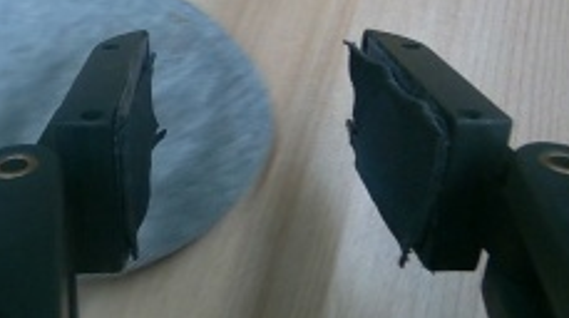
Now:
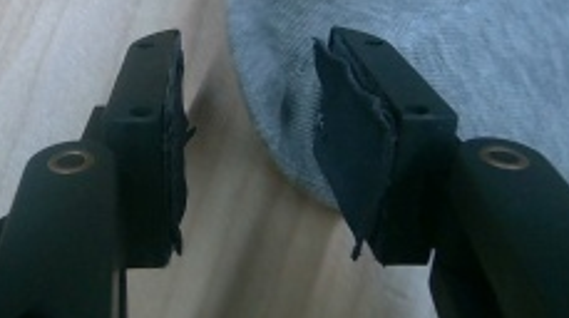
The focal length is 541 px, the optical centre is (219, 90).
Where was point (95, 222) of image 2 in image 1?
on the gripper
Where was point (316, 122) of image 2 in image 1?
on the gripper
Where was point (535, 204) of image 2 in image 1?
on the gripper
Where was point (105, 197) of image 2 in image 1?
on the gripper
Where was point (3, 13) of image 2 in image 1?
out of view
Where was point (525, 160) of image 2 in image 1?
on the gripper
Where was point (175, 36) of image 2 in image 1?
on the gripper
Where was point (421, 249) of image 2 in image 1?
on the gripper
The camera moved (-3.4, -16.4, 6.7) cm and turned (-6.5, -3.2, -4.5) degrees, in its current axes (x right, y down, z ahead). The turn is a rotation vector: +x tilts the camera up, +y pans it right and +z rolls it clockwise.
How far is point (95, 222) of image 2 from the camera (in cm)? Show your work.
Same point in image 1: it moves with the camera, so can't triangulate
Estimated depth ≈ 6.2 cm
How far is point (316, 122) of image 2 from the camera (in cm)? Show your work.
Same point in image 1: it moves with the camera, so can't triangulate
Estimated depth ≈ 9.8 cm
